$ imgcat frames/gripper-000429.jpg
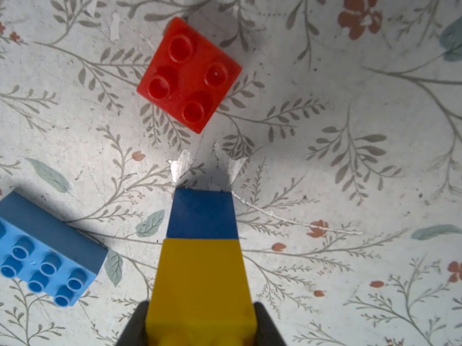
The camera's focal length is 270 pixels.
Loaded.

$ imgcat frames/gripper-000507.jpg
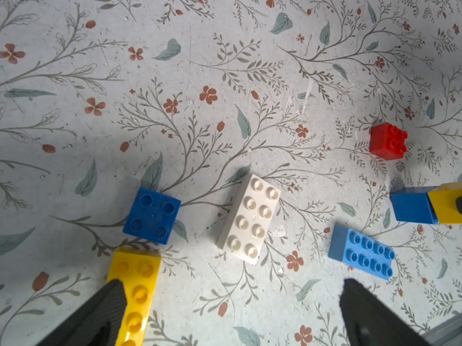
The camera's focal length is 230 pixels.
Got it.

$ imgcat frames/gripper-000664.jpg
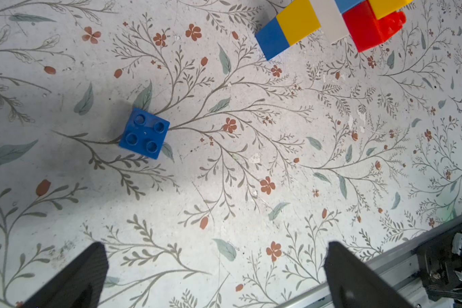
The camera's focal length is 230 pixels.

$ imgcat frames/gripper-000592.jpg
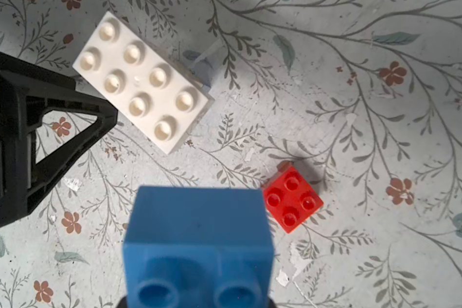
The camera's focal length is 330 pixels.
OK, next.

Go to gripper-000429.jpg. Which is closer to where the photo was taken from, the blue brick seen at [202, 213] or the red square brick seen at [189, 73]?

the red square brick

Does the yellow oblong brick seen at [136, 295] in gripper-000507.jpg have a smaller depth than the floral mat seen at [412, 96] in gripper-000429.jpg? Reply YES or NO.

NO

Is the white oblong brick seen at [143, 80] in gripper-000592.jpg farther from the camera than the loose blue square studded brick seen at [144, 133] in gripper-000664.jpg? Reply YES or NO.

NO

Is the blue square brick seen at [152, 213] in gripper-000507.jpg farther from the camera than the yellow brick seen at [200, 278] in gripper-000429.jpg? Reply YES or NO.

YES

